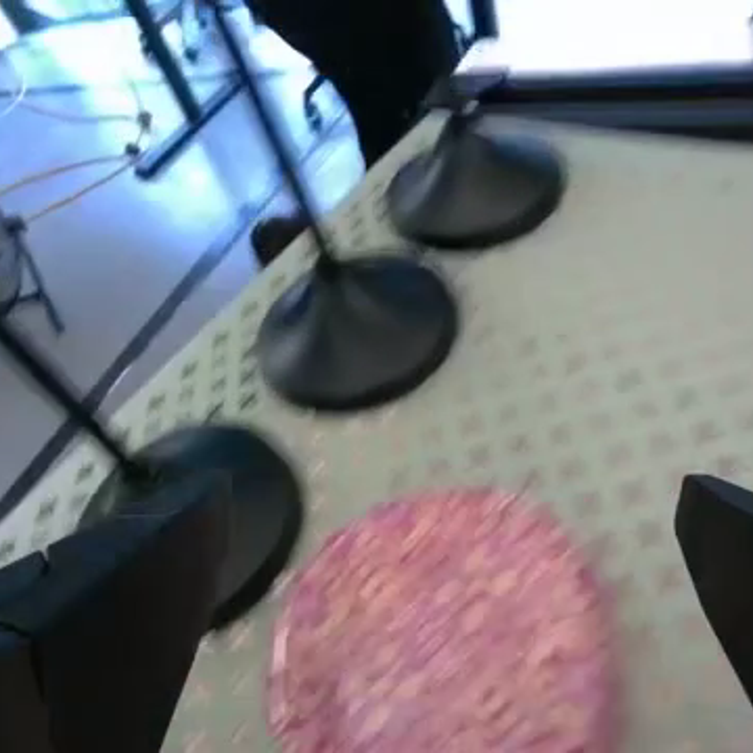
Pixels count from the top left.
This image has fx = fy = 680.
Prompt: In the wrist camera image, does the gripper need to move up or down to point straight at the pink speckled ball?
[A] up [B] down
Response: B

